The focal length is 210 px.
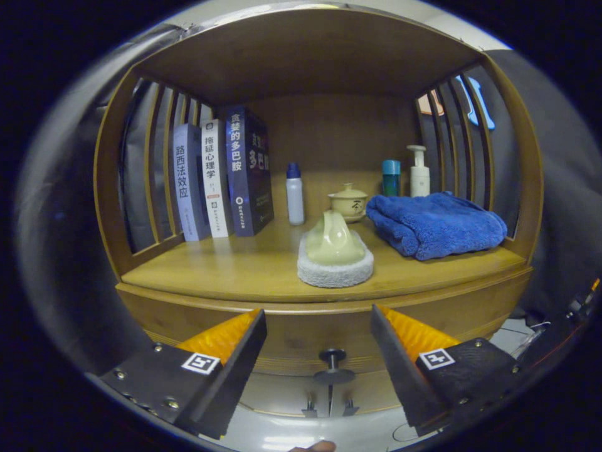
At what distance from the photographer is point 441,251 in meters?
0.18

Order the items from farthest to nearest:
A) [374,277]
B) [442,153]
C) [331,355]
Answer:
[442,153] → [374,277] → [331,355]

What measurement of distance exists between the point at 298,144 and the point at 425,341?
493mm

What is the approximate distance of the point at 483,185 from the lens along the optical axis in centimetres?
23.1

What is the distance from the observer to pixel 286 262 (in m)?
0.23

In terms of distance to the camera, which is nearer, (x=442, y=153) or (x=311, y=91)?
(x=442, y=153)

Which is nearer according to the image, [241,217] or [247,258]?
[247,258]

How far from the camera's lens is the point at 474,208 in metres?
0.22

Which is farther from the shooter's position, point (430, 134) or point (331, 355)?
point (430, 134)

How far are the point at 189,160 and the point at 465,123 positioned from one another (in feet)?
1.62

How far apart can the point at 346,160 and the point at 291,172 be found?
0.15 meters

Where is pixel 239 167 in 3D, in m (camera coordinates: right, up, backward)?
(-0.105, 0.113, -0.327)

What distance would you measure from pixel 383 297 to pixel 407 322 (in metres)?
0.05

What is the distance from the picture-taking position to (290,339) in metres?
0.15

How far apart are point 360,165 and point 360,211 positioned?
0.16 m

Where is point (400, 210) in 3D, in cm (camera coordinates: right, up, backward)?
(12.5, 2.4, -23.8)

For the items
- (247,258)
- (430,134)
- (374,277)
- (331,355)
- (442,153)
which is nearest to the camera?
(331,355)

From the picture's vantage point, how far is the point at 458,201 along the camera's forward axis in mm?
268

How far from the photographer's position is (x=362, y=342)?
0.14 meters

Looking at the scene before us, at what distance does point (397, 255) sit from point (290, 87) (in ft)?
1.55

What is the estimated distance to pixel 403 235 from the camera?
209 mm

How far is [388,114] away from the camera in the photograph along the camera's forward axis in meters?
0.42

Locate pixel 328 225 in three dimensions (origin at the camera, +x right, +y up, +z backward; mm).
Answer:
(25, 1, -191)
